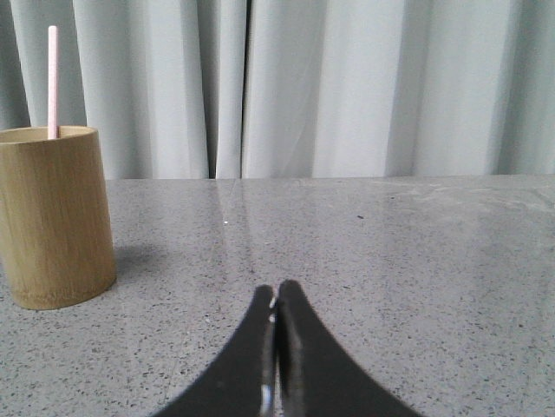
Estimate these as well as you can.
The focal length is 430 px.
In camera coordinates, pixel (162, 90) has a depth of 663 millimetres.
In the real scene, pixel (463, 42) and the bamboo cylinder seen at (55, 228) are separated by 614 millimetres, point to point.
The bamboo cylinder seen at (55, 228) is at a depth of 309 millimetres.
